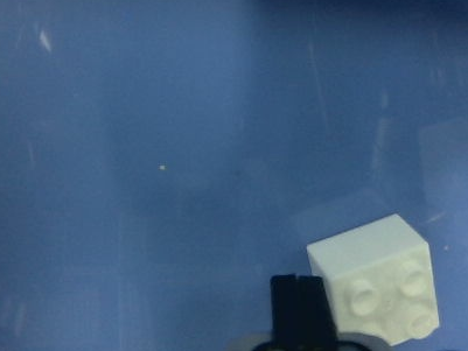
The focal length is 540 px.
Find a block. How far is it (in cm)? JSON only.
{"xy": [374, 266], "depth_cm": 15.7}
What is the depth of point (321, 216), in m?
0.17
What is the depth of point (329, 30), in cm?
15.1
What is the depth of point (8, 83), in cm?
13.3
